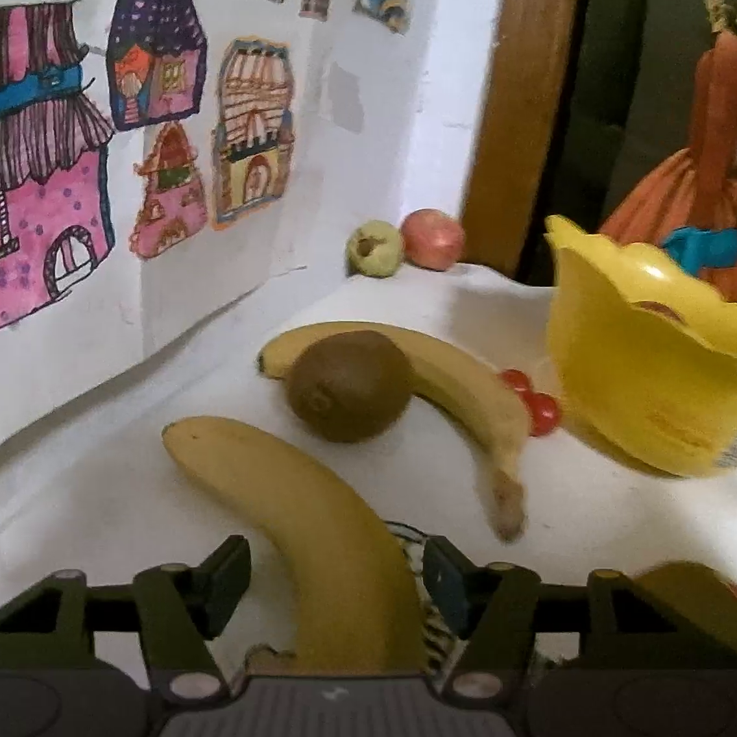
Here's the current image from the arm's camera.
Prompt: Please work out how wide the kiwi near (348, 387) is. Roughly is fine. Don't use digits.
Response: Six centimetres.

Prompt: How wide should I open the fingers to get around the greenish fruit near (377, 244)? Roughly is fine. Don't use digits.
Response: Five centimetres.

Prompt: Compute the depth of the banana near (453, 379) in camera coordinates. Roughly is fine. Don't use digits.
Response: Twenty-five centimetres.

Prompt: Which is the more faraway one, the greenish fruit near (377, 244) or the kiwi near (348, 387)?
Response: The greenish fruit.

